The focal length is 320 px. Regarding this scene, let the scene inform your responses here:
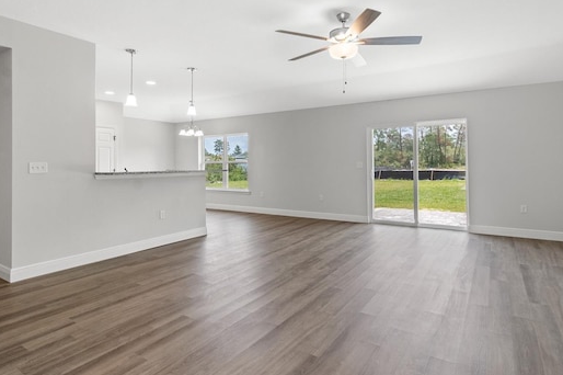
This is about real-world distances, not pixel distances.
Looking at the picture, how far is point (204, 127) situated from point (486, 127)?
22.2ft

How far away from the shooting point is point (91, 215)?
3.89m

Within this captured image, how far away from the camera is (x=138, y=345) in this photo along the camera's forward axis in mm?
2114

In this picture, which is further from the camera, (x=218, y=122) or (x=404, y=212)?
(x=218, y=122)

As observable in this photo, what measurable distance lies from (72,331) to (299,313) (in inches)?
63.5

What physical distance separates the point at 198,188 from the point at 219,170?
3.57 metres

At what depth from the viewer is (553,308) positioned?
8.29 ft

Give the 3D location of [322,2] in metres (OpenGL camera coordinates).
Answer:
(0.38, 1.69, -2.77)

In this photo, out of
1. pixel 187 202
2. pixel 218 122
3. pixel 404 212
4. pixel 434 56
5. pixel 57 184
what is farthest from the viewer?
pixel 218 122

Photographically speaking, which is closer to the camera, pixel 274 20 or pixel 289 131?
pixel 274 20

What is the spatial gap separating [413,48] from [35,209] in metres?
4.78

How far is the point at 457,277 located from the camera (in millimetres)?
3253

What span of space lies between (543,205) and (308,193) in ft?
13.8

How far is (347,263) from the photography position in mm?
3778

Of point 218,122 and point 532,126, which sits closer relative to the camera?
point 532,126

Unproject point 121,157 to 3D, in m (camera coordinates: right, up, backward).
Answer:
(-3.84, 0.75, -7.68)

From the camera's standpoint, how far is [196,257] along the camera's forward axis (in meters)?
4.11

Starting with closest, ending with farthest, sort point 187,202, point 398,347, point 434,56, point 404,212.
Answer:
point 398,347, point 434,56, point 187,202, point 404,212

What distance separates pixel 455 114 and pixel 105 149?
24.0 feet

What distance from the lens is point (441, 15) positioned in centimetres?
303

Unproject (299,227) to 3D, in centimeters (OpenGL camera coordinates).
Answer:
(35, -74, -605)

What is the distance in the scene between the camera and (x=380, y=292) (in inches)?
115

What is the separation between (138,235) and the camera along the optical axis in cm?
441
